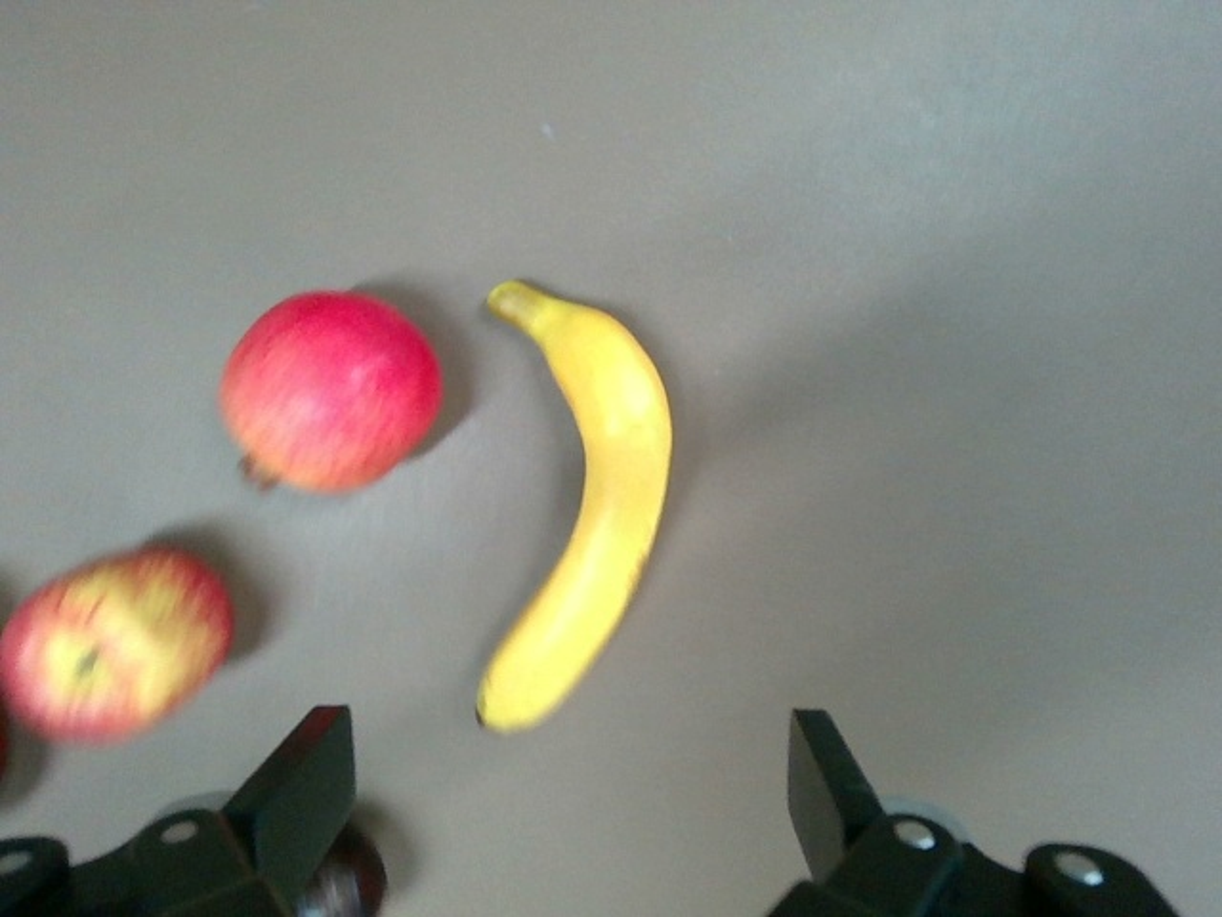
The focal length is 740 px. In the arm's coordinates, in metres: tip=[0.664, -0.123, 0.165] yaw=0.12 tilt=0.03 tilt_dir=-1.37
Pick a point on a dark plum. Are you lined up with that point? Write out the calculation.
Dark plum: pixel (346, 883)
Where the gripper would land: (590, 582)
Gap right in the image ~ -0.109 m
Gap up in the image ~ -0.132 m
Image right, in the arm's axes = (cos(yaw), sin(yaw)) = (cos(0.12), sin(0.12)) = (0.993, 0.120)
Image up, in the arm's axes = (-sin(yaw), cos(yaw)) = (-0.120, 0.993)
Move = gap right * image right + gap up * image up = -0.109 * (0.993, 0.120) + (-0.132) * (-0.120, 0.993) = (-0.092, -0.144) m
New position = tip + move = (0.664, -0.123) + (-0.092, -0.144) = (0.572, -0.267) m
Length of the move = sqrt((-0.092)**2 + (-0.144)**2) = 0.171 m
Lined up (within 0.02 m)? 0.171 >= 0.02, so no
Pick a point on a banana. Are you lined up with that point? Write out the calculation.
Banana: pixel (592, 514)
Where the gripper would land: (590, 582)
Gap right in the image ~ 0.001 m
Gap up in the image ~ 0.027 m
Image right, in the arm's axes = (cos(yaw), sin(yaw)) = (cos(0.12), sin(0.12)) = (0.993, 0.120)
Image up, in the arm's axes = (-sin(yaw), cos(yaw)) = (-0.120, 0.993)
Move = gap right * image right + gap up * image up = 0.001 * (0.993, 0.120) + 0.027 * (-0.120, 0.993) = (-0.002, 0.027) m
New position = tip + move = (0.664, -0.123) + (-0.002, 0.027) = (0.662, -0.096) m
Length of the move = sqrt((-0.002)**2 + 0.027**2) = 0.027 m
Lined up (within 0.02 m)? 0.027 >= 0.02, so no
